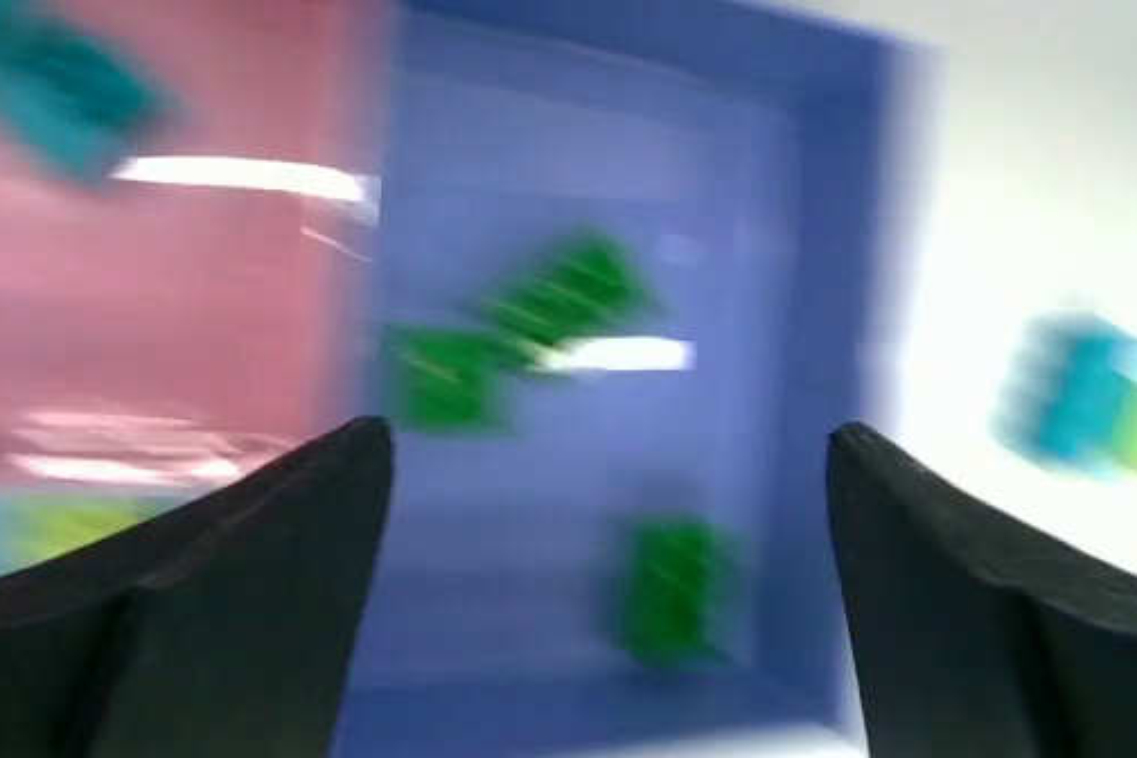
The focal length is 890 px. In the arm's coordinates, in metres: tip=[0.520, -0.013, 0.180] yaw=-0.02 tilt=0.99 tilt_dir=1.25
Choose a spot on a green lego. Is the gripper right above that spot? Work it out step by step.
Green lego: at (445, 368)
Spot straight below the gripper: (439, 407)
Gap right in the image ≈ 0.002 m
Gap up in the image ≈ 0.012 m
Image right, in the arm's axes = (cos(yaw), sin(yaw)) = (cos(-0.02), sin(-0.02)) = (1.000, -0.020)
Image up, in the arm's axes = (-sin(yaw), cos(yaw)) = (0.020, 1.000)
Move = gap right · image right + gap up · image up = 0.002 · (1.000, -0.020) + 0.012 · (0.020, 1.000) = (0.002, 0.012) m
Goal = tip + move = (0.520, -0.013) + (0.002, 0.012) = (0.522, -0.001) m
Distance to move = √(0.002² + 0.012²) = 0.012 m
Lined up (within 0.02 m)? 0.012 < 0.02, so yes
